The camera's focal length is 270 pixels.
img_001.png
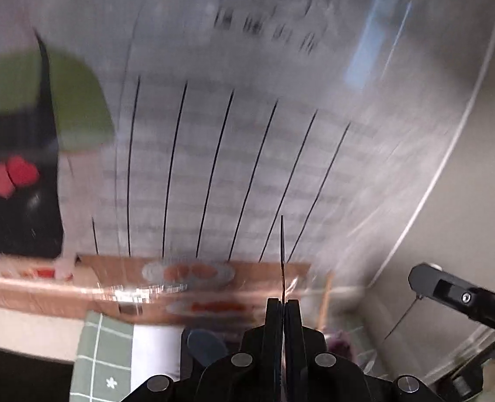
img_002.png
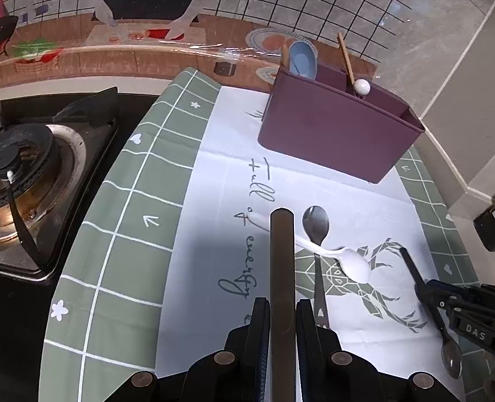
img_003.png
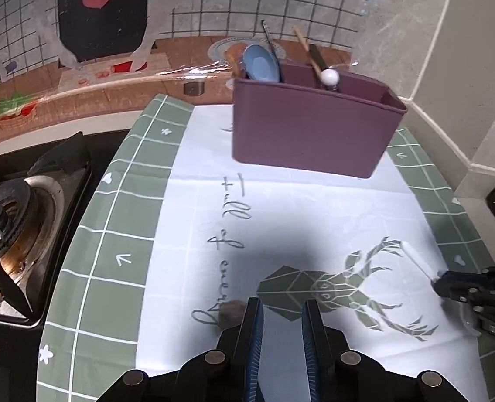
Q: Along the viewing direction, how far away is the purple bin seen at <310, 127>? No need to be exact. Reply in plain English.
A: Estimated at 27 cm.
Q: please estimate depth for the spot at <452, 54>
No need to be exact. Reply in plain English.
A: About 30 cm.
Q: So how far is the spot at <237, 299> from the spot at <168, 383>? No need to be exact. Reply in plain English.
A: Somewhere around 14 cm.
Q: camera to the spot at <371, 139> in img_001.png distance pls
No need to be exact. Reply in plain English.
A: Estimated at 27 cm.
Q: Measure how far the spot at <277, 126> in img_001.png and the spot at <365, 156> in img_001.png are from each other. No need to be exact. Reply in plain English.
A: Around 11 cm, point to point.
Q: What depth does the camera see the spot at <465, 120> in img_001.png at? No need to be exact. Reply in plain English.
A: Depth: 27 cm.
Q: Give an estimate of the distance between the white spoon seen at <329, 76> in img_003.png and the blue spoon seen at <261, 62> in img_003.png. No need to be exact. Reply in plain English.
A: Just about 8 cm.
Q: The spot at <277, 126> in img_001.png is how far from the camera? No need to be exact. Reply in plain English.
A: The depth is 25 cm.
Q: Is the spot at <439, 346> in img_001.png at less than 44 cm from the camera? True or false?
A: True.
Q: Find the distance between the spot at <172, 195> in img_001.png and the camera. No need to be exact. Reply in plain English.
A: Depth: 26 cm.
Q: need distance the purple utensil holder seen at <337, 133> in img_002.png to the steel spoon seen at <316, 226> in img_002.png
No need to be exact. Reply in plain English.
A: Roughly 12 cm in a straight line.
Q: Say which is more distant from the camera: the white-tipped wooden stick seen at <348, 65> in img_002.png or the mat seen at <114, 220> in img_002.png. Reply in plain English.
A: The white-tipped wooden stick lies farther out.
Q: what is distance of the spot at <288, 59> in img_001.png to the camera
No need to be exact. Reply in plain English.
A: That's 21 cm.
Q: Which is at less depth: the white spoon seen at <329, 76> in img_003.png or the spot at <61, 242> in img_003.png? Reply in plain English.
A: Pretty sure it's the spot at <61, 242> in img_003.png.
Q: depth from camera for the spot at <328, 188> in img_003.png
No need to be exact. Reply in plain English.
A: Maybe 30 cm.
